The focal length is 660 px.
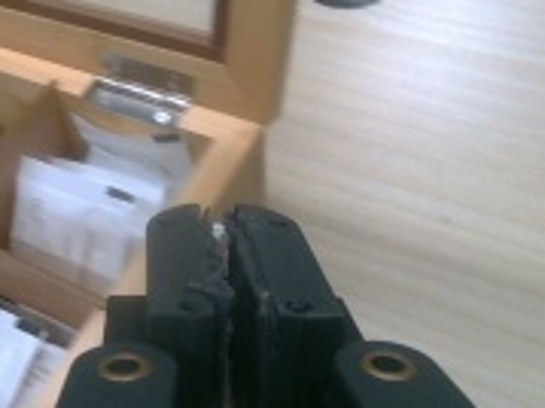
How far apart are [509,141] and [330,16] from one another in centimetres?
11.9

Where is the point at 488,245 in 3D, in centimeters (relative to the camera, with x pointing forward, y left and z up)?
(28.2, -8.4, -1.6)

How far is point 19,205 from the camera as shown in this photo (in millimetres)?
226

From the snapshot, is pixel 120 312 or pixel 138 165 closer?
pixel 120 312

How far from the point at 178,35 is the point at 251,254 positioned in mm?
143

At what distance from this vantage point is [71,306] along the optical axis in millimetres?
188

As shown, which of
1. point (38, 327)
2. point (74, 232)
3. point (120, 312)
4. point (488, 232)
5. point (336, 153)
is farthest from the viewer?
point (336, 153)

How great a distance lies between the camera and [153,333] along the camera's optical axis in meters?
0.079

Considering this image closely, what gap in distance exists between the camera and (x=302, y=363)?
0.262ft

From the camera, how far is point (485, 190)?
0.299 m

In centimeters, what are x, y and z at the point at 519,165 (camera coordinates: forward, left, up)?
(30.8, -10.3, 1.6)

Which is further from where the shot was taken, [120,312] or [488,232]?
[488,232]

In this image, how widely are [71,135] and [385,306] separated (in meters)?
0.136

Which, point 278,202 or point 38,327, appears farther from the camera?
point 278,202

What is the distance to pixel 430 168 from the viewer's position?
12.08 inches

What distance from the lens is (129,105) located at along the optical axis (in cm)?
22.7

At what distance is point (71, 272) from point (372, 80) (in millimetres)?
188

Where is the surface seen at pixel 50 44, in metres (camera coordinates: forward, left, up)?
(0.238, 0.083, 0.060)

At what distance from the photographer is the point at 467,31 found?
36.5 centimetres

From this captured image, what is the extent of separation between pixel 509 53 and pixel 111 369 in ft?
1.069

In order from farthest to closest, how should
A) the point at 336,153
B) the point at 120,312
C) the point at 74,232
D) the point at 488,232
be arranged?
the point at 336,153, the point at 488,232, the point at 74,232, the point at 120,312

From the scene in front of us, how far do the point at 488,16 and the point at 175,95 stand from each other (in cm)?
21.3

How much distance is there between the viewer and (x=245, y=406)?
0.086 m
